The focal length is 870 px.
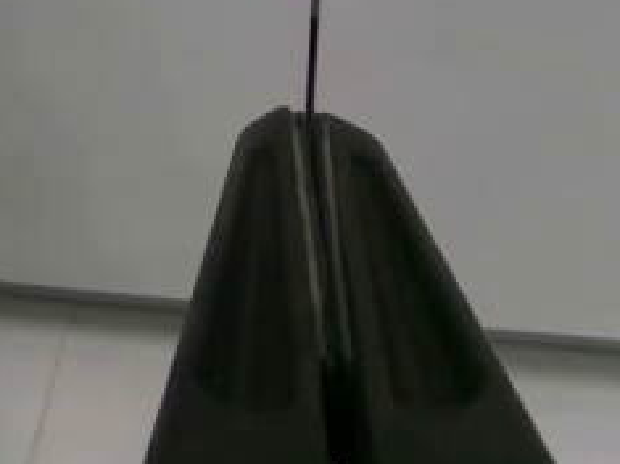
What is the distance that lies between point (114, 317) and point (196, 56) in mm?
356

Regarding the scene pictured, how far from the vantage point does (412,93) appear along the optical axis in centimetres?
53.5

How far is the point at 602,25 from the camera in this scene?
1.605 ft

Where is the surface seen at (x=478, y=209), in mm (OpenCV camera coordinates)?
(121, -18, 633)

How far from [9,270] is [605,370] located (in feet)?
1.932

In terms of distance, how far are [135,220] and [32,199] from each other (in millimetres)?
78

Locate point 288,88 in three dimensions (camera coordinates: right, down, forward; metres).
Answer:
(-0.014, -0.090, 0.525)

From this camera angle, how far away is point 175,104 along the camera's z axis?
527mm

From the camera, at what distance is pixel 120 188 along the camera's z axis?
60.2 centimetres

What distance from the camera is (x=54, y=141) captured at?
56.0cm

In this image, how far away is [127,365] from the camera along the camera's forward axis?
0.757 m

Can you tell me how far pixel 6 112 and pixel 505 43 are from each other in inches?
12.39

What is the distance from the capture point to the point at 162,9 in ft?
1.535

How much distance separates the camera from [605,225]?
65.1cm

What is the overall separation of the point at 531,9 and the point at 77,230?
37.2 centimetres

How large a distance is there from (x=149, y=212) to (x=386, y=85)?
208mm

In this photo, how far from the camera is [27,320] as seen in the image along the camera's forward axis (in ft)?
2.528

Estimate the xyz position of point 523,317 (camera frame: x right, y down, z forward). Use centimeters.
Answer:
(18.5, 7.3, 77.4)
